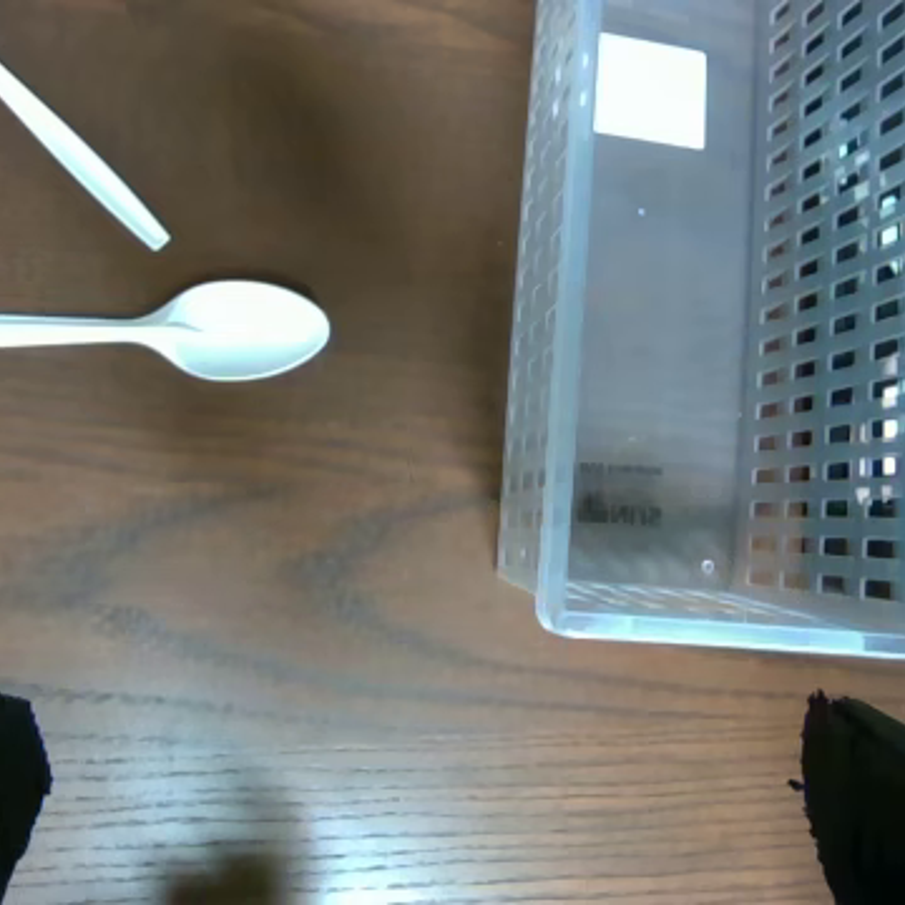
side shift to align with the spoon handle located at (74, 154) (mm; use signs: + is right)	-125
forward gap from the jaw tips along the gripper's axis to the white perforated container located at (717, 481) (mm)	230
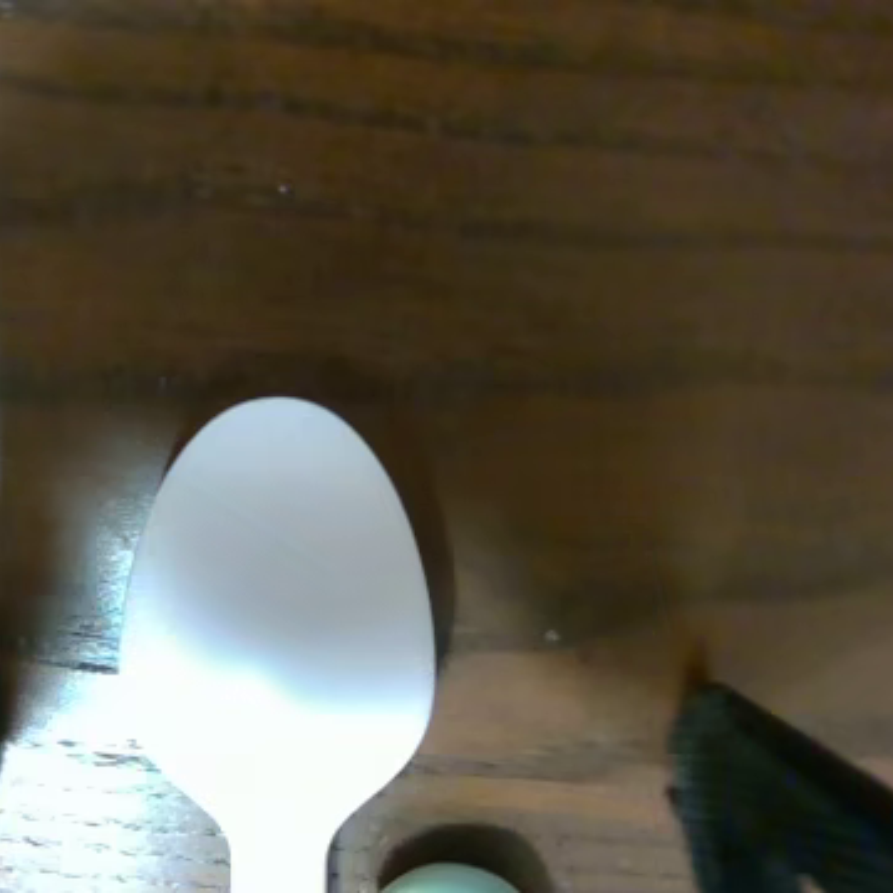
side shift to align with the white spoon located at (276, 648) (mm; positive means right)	-5
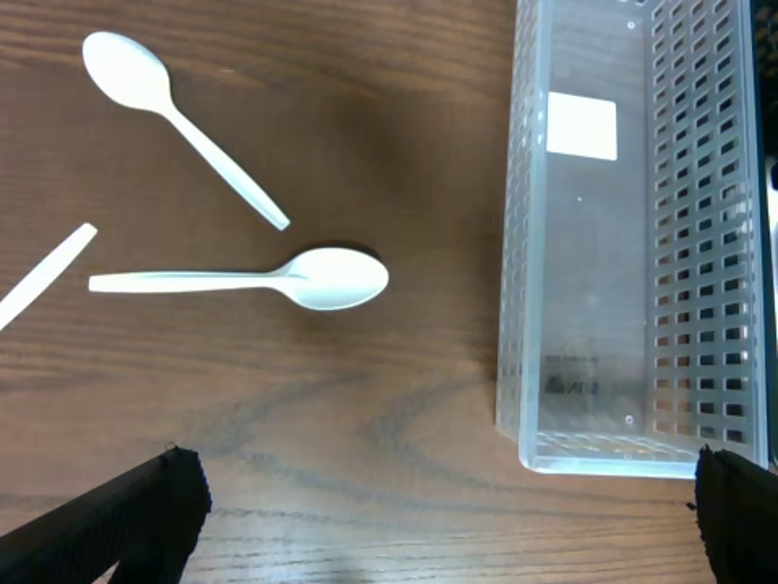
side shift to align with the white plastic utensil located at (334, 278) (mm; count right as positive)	-66
